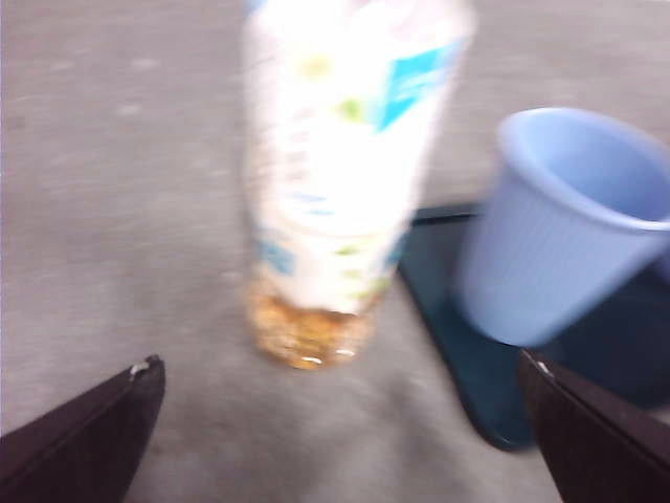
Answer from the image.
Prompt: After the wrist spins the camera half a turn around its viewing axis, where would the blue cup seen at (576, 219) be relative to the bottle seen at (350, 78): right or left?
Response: left

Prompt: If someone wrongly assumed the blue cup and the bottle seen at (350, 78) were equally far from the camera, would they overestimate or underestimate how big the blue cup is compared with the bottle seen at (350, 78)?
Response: underestimate

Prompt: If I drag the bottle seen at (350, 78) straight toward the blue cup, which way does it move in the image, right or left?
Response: right

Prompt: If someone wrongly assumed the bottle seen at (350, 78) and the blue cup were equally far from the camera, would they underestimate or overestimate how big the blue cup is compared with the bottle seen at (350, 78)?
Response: underestimate

